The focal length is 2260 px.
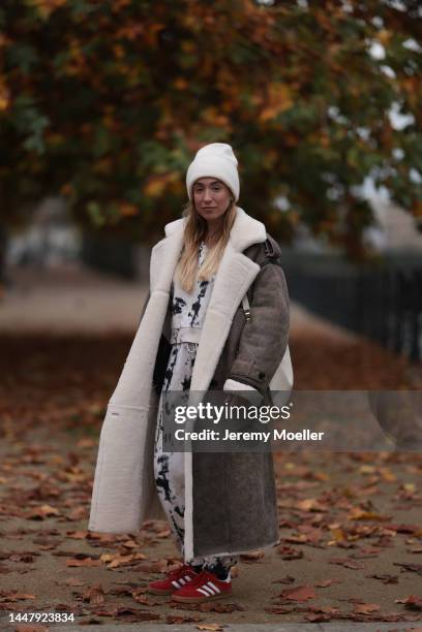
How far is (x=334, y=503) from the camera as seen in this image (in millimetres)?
14297

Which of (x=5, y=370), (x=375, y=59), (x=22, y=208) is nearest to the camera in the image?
(x=375, y=59)

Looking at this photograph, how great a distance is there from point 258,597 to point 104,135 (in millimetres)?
11852

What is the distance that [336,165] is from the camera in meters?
22.2

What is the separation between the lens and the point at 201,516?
9.05 meters

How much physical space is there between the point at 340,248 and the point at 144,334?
86.3 feet

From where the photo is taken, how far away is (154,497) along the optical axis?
381 inches

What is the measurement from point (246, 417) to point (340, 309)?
44866 mm

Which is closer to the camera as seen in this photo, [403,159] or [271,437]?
[271,437]

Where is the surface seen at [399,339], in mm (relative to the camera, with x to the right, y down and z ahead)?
(2998, 370, 35875)

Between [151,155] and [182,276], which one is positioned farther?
[151,155]

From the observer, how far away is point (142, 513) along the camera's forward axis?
31.1ft

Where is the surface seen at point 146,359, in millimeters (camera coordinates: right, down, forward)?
(-265, 180, 9273)

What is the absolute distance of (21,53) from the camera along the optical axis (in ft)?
66.1

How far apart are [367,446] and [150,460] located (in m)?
9.43

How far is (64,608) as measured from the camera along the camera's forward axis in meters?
9.27

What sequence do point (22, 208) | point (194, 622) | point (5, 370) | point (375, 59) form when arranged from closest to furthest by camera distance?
point (194, 622) → point (375, 59) → point (5, 370) → point (22, 208)

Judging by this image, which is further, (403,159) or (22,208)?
(22,208)

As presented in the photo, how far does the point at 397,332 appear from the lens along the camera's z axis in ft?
119

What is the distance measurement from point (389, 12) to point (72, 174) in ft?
23.7

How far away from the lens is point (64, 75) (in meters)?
22.4

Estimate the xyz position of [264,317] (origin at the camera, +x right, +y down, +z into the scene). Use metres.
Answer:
(0.21, 0.01, 8.91)

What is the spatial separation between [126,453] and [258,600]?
3.09 feet
